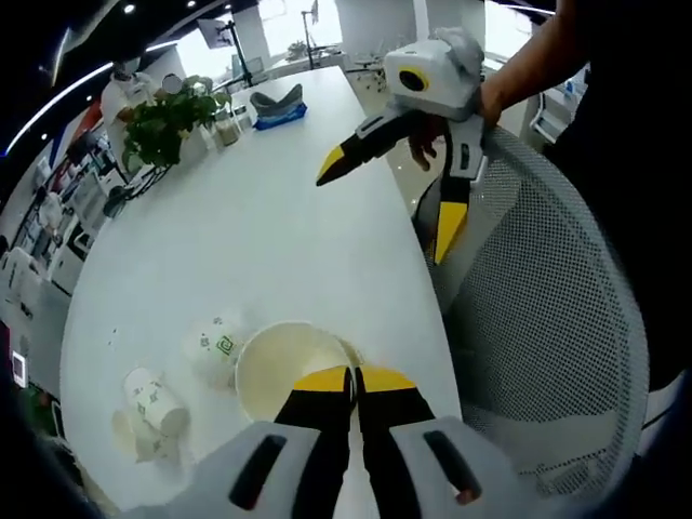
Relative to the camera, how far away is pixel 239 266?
0.31 metres

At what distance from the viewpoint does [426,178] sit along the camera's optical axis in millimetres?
1660

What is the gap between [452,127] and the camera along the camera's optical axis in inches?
6.35

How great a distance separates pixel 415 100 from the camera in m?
0.16

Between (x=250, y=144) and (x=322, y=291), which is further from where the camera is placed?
(x=250, y=144)

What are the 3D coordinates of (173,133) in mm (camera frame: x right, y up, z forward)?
(-509, 361, 434)

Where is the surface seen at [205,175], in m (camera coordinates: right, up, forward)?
(-0.390, 0.225, 0.500)

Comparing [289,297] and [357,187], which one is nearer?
[289,297]

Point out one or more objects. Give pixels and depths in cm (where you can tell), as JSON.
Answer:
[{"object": "potted plant", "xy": [162, 121]}, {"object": "top cup", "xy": [288, 366], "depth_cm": 12.2}, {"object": "mesh chair", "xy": [551, 314]}]

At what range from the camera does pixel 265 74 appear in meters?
2.40

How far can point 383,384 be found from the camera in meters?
0.08

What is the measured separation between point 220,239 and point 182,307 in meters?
0.13

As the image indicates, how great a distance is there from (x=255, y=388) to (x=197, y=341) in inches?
4.98

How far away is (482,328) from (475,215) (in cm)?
13.8

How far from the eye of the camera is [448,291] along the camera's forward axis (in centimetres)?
28.2

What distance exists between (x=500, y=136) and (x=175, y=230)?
58.2 cm

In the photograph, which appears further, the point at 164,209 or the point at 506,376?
the point at 164,209

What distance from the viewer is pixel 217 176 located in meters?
0.48
